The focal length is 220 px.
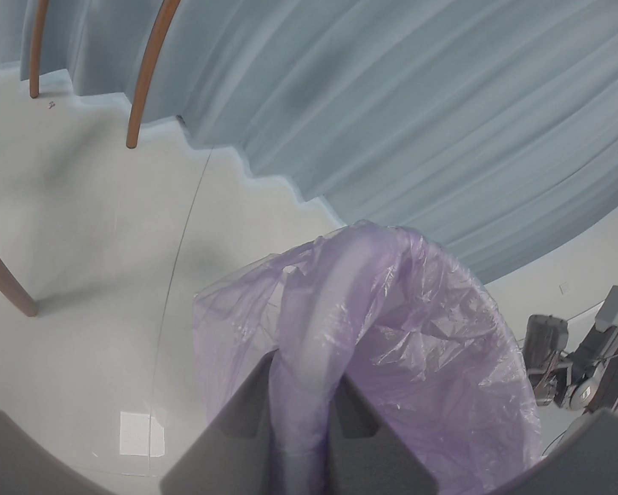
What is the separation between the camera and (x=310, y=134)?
57.3cm

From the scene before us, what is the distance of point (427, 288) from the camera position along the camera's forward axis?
0.155m

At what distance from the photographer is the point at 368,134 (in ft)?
1.935

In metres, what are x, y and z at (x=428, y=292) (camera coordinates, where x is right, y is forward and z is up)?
(0.091, 0.157, -0.035)

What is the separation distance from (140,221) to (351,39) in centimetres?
61.5

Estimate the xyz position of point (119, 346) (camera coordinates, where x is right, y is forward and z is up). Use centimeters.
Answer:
(-30.9, 27.1, -16.8)

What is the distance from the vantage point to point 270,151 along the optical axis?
1.895 ft

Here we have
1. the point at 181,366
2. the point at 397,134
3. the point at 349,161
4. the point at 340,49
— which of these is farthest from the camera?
the point at 349,161

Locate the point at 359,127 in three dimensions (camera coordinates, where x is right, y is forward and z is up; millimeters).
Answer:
(153, 597, 353)

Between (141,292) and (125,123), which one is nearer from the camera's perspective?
(141,292)

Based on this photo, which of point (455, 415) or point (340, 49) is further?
point (340, 49)

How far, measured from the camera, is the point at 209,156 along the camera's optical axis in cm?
58.0

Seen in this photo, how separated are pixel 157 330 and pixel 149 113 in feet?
1.683

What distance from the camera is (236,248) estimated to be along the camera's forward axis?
527 millimetres

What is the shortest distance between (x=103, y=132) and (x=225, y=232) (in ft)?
1.347

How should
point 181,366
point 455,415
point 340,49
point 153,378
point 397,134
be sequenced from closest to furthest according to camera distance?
point 455,415
point 153,378
point 181,366
point 340,49
point 397,134

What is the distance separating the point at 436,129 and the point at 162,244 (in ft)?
2.704

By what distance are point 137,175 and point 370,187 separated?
2.391ft

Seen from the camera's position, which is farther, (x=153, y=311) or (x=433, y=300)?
(x=153, y=311)

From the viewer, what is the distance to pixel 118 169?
1.214 ft

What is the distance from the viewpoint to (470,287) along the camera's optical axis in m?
0.152

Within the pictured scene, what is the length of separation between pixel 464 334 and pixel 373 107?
2.025 feet

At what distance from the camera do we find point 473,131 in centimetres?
55.3
